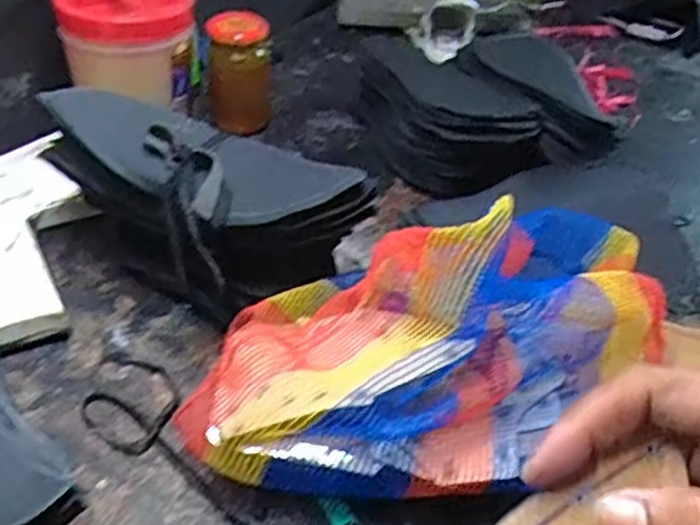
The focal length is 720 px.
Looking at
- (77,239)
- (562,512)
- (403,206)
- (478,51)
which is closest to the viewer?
(562,512)

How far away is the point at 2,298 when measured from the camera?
1.622ft

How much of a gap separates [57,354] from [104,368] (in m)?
0.04

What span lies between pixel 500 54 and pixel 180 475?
0.54 metres

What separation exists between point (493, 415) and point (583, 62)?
67.4 cm

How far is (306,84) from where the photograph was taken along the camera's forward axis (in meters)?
0.89

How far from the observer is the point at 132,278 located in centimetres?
55.3

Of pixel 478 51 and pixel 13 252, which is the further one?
pixel 478 51

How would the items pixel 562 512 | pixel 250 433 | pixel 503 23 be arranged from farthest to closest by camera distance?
1. pixel 503 23
2. pixel 250 433
3. pixel 562 512

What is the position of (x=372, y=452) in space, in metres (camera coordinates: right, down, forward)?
(0.012, 0.101, 0.383)

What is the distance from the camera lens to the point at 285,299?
44.8 centimetres

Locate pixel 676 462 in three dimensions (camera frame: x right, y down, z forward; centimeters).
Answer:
(10.3, 6.3, 22.7)

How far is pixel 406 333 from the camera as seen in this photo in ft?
1.29

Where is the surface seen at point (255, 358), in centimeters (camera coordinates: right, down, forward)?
(-5.4, 5.6, 41.4)

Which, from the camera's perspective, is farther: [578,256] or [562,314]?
[578,256]

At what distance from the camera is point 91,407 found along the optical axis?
0.45m

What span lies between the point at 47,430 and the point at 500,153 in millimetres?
432

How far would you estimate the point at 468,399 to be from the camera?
387 millimetres

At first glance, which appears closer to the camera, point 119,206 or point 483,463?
point 483,463

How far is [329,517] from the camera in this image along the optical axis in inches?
15.80

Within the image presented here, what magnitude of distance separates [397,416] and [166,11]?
0.47 metres

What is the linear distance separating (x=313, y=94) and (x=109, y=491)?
0.57 metres

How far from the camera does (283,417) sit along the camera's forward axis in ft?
1.26
